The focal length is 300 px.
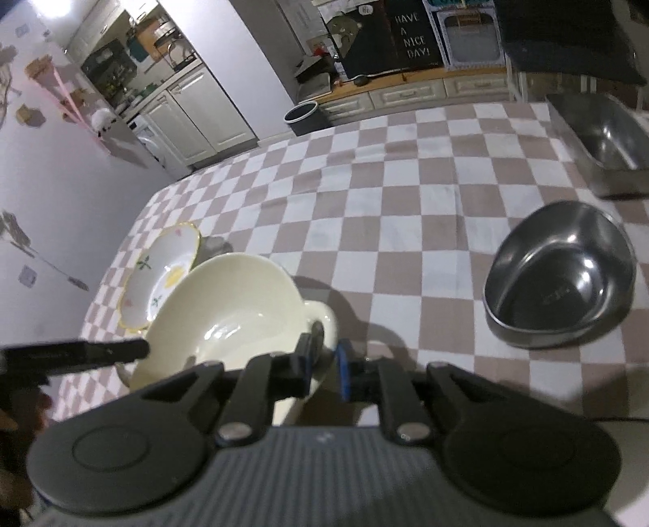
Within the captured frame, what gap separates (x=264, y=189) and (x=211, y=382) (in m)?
0.349

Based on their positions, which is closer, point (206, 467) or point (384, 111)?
point (206, 467)

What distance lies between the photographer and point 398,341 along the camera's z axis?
206mm

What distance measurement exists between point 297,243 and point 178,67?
94.06 inches

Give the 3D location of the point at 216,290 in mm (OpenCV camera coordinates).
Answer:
(-80, 11, 215)

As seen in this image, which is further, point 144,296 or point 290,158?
point 290,158

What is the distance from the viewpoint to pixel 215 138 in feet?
7.386

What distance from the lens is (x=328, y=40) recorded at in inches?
63.52

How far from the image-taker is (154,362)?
197 millimetres

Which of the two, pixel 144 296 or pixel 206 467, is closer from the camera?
pixel 206 467

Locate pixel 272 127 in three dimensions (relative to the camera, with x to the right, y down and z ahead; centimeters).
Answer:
(-38.8, -110.6, 205.3)

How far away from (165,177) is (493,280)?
127.8 centimetres

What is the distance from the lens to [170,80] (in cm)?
174.0

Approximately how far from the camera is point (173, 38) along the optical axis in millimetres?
1597

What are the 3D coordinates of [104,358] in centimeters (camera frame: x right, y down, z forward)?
(-16.0, 6.0, 17.0)

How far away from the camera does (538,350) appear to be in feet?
0.516

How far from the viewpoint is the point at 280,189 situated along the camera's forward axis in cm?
37.2

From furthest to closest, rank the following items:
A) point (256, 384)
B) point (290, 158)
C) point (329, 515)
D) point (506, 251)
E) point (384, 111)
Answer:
point (384, 111), point (290, 158), point (506, 251), point (256, 384), point (329, 515)

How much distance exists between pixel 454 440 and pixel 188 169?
3075 mm

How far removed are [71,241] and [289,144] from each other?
85.5 cm

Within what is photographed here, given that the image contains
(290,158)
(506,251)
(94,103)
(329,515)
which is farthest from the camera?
(94,103)

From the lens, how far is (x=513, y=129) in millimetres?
263

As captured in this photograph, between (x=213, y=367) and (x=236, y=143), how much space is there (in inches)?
100.73
